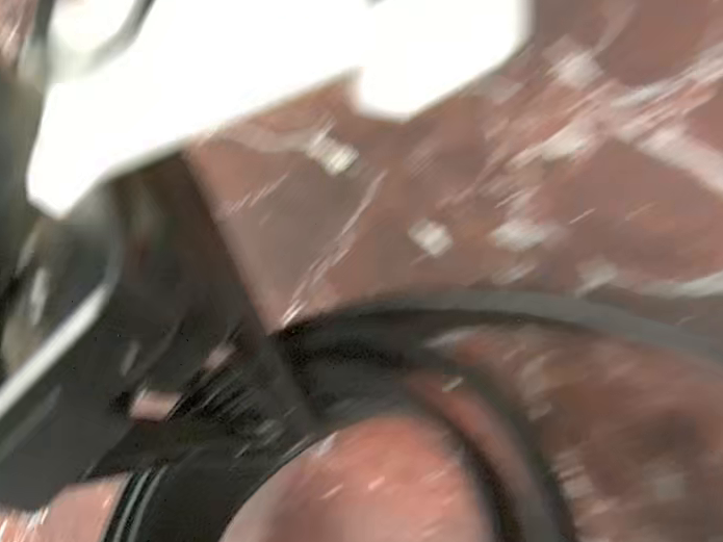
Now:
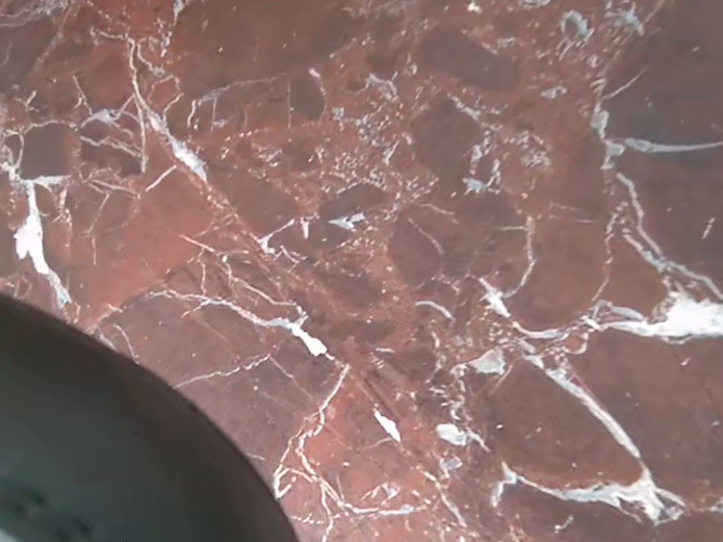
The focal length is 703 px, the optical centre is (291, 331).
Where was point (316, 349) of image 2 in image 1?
[339, 164]
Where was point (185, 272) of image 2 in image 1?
hidden
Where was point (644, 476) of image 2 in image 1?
out of view
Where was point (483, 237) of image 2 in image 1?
[552, 0]
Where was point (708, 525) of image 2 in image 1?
out of view
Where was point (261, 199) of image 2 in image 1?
hidden
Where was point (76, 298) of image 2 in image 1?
hidden
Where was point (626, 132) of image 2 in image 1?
out of view
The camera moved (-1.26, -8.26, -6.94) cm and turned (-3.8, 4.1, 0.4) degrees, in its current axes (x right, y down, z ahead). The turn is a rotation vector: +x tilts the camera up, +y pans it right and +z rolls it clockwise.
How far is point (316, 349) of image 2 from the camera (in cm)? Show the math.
Same point in image 1: (339, 164)
Lens distortion: small, but non-square pixels can throw off triangulation
Depth by eye ≈ 32.7 cm
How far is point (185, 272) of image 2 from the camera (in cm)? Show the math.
Same point in image 1: hidden, so can't triangulate
Depth by eye ≈ 36.8 cm
